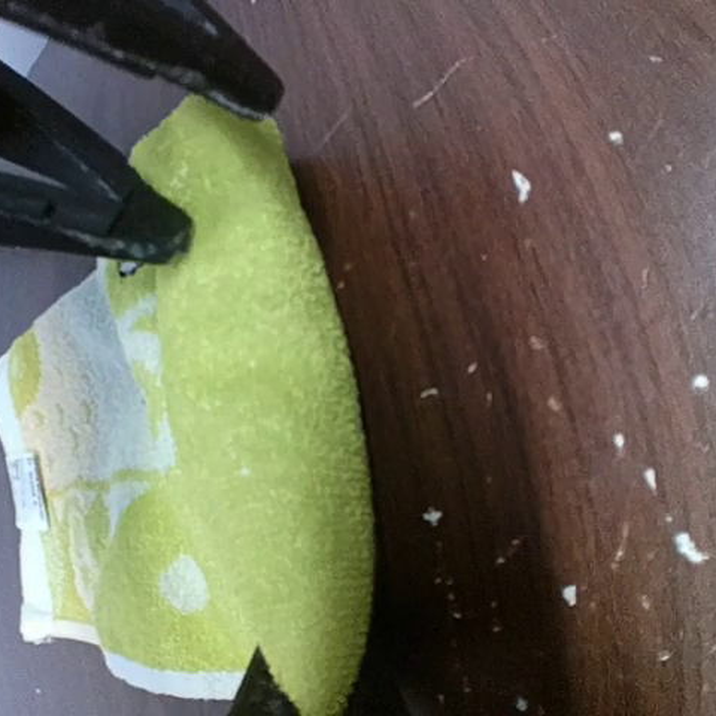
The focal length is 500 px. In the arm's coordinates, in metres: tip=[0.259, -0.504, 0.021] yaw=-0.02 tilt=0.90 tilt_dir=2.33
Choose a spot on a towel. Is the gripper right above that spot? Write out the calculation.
Towel: pixel (176, 402)
Where the gripper would land: (341, 625)
Gap right in the picture: about -0.015 m
Gap up in the picture: about 0.047 m
Picture right, in the arm's axes = (cos(yaw), sin(yaw)) = (cos(-0.02), sin(-0.02)) = (1.000, -0.020)
Picture up, in the arm's axes = (-sin(yaw), cos(yaw)) = (0.020, 1.000)
Move = gap right * picture right + gap up * picture up = -0.015 * (1.000, -0.020) + 0.047 * (0.020, 1.000) = (-0.014, 0.047) m
Target = tip + move = (0.259, -0.504) + (-0.014, 0.047) = (0.245, -0.457) m
Length of the move = sqrt((-0.014)^2 + 0.047^2) = 0.049 m
Lined up (within 0.02 m)? 0.049 >= 0.02, so no
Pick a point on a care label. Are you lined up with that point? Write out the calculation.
Care label: pixel (24, 469)
Where the gripper would land: (341, 625)
Gap right in the picture: about -0.149 m
Gap up in the picture: about 0.028 m
Picture right, in the arm's axes = (cos(yaw), sin(yaw)) = (cos(-0.02), sin(-0.02)) = (1.000, -0.020)
Picture up, in the arm's axes = (-sin(yaw), cos(yaw)) = (0.020, 1.000)
Move = gap right * picture right + gap up * picture up = -0.149 * (1.000, -0.020) + 0.028 * (0.020, 1.000) = (-0.148, 0.031) m
Target = tip + move = (0.259, -0.504) + (-0.148, 0.031) = (0.111, -0.473) m
Length of the move = sqrt((-0.148)^2 + 0.031^2) = 0.151 m
Lined up (within 0.02 m)? 0.151 >= 0.02, so no
